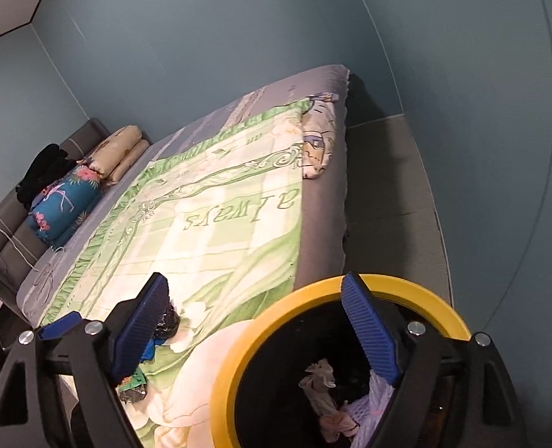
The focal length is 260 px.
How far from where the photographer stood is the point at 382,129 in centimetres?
146.0

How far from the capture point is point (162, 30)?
1348 mm

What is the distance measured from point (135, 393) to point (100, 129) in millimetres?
2733

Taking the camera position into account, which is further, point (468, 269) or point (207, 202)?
point (207, 202)

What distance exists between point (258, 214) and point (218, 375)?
1.217 ft

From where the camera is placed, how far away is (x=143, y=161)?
1.774 meters

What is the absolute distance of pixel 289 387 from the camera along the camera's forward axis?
12.55 inches

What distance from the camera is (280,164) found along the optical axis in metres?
0.674

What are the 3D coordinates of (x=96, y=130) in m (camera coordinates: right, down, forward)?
(-1.874, -0.955, 2.117)

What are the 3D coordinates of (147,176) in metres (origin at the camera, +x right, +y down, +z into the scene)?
(-0.691, -0.252, 1.270)

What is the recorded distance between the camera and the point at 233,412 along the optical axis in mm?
235

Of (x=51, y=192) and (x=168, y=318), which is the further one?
(x=51, y=192)

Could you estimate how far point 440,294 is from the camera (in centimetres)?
68.9

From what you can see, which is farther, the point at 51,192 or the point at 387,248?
the point at 51,192

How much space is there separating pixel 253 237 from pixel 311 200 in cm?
15.2

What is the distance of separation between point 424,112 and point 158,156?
1602 millimetres

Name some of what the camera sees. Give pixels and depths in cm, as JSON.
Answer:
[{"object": "bin", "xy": [233, 374], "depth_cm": 26.0}]

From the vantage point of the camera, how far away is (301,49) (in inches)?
52.49
